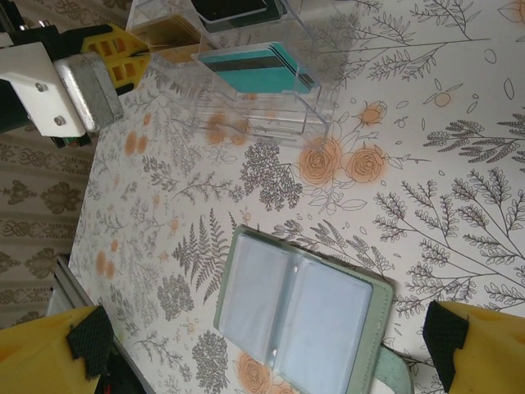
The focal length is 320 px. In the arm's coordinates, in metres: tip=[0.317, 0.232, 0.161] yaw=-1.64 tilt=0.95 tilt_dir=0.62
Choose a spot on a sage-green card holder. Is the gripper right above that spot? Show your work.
Sage-green card holder: pixel (303, 316)
Spot straight below the gripper: (423, 292)
Error right in the image ≈ -0.089 m
Error up in the image ≈ -0.019 m
Image right, in the arm's axes = (cos(yaw), sin(yaw)) = (cos(-1.64), sin(-1.64)) = (-0.069, -0.998)
Image up, in the arm's axes = (-sin(yaw), cos(yaw)) = (0.998, -0.069)
Move = error right × image right + error up × image up = -0.089 × (-0.069, -0.998) + (-0.019) × (0.998, -0.069) = (-0.013, 0.090) m
Goal = tip + move = (0.317, 0.232) + (-0.013, 0.090) = (0.304, 0.322) m
Distance to move = √((-0.013)² + 0.090²) = 0.091 m
Lined up (within 0.02 m)? 0.091 ≥ 0.02, so no
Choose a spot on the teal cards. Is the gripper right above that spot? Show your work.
Teal cards: pixel (258, 70)
Spot straight below the gripper: (423, 292)
Error right in the image ≈ -0.080 m
Error up in the image ≈ 0.165 m
Image right, in the arm's axes = (cos(yaw), sin(yaw)) = (cos(-1.64), sin(-1.64)) = (-0.069, -0.998)
Image up, in the arm's axes = (-sin(yaw), cos(yaw)) = (0.998, -0.069)
Move = error right × image right + error up × image up = -0.080 × (-0.069, -0.998) + 0.165 × (0.998, -0.069) = (0.170, 0.068) m
Goal = tip + move = (0.317, 0.232) + (0.170, 0.068) = (0.487, 0.300) m
Distance to move = √(0.170² + 0.068²) = 0.183 m
Lined up (within 0.02 m)? 0.183 ≥ 0.02, so no
